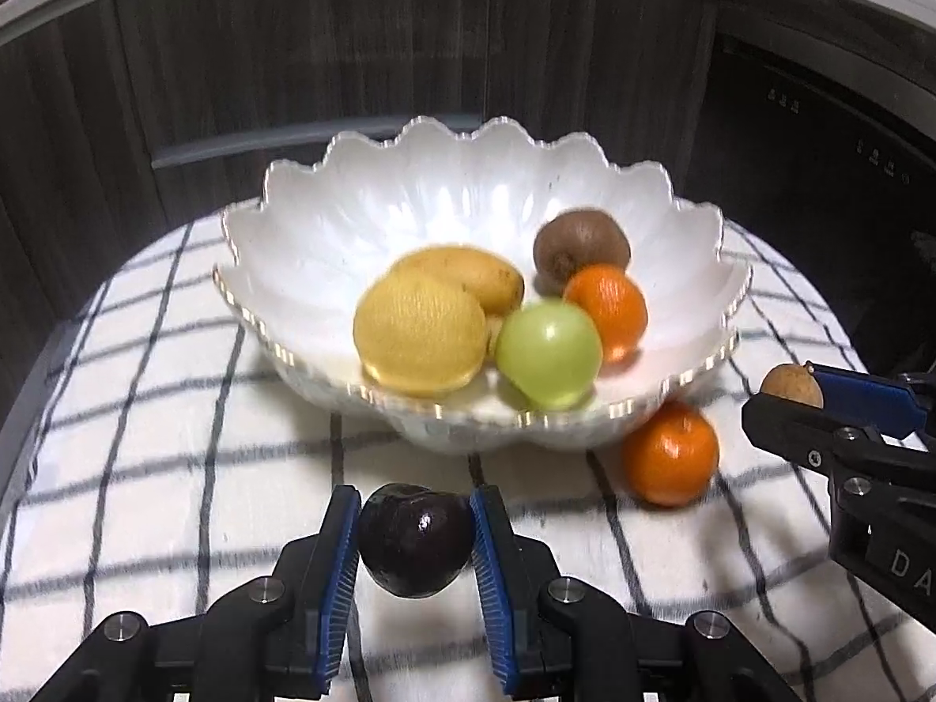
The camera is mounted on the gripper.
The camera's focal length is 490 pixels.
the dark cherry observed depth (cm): 10.2
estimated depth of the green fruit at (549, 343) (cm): 19.8
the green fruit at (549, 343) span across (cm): 4.8
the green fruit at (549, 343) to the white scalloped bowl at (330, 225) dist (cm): 18.1
